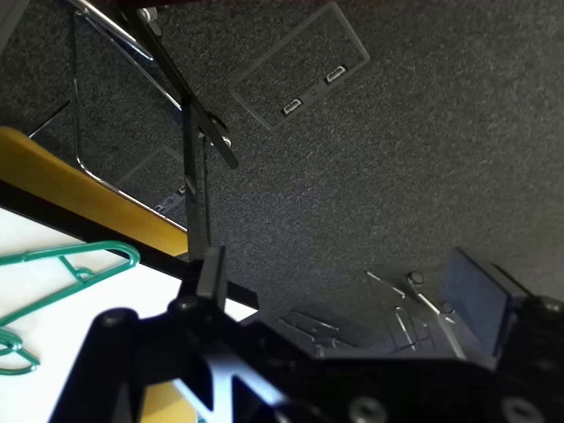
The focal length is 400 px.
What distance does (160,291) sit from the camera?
1.341ft

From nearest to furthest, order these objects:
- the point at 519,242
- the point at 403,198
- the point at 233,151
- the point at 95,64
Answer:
the point at 95,64
the point at 233,151
the point at 403,198
the point at 519,242

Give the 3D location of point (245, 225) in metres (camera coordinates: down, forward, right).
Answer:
(0.055, 1.598, -0.148)

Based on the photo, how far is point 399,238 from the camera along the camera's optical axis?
6.127 feet

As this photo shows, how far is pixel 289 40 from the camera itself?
108.1 cm

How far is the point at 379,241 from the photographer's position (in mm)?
1855

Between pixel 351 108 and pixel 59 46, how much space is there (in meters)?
0.85

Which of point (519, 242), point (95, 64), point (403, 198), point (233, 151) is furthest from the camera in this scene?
point (519, 242)

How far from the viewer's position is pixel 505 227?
196.0 cm

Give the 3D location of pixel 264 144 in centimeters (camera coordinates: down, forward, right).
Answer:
(-22.1, 131.7, -6.0)

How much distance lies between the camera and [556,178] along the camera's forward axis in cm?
175.0

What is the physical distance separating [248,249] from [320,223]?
325 mm

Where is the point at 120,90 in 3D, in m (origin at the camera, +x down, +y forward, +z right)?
(-0.350, 1.135, -0.469)

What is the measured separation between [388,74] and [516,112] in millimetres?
532

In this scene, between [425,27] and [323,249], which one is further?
[323,249]

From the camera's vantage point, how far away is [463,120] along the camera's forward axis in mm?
1407

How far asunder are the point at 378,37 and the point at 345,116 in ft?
0.83

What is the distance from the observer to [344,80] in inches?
47.42

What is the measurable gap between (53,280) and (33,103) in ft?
3.17

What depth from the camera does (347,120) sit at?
131.2 centimetres

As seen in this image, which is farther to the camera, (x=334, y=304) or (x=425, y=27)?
(x=334, y=304)

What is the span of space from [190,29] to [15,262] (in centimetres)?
85.4

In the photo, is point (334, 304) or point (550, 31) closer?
point (550, 31)
